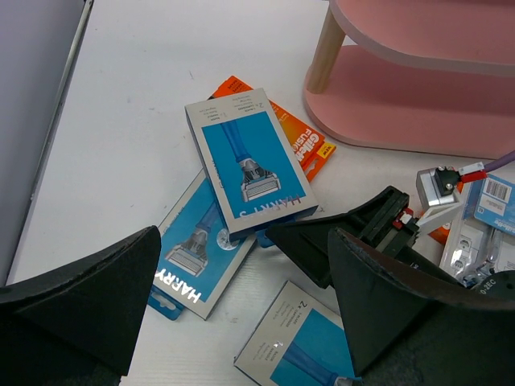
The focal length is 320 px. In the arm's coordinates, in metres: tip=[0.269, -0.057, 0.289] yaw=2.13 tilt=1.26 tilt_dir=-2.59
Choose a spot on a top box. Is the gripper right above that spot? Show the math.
Top box: pixel (245, 165)
Where the gripper would land: (244, 288)
Offset right in the picture ≈ -0.003 m
Offset up in the picture ≈ 0.139 m
Picture right, in the arm's axes = (cos(yaw), sin(yaw)) = (cos(2.13), sin(2.13)) = (-0.531, 0.848)
Picture up, in the arm's axes = (-sin(yaw), cos(yaw)) = (-0.848, -0.531)
Move = offset right × picture right + offset up × picture up = -0.003 × (-0.531, 0.848) + 0.139 × (-0.848, -0.531) = (-0.116, -0.076) m
Goal = tip + move = (0.269, -0.057) + (-0.116, -0.076) = (0.153, -0.133) m
Length of the move = √((-0.116)² + (-0.076)²) = 0.139 m
Lined up (within 0.02 m)? 0.139 ≥ 0.02, so no
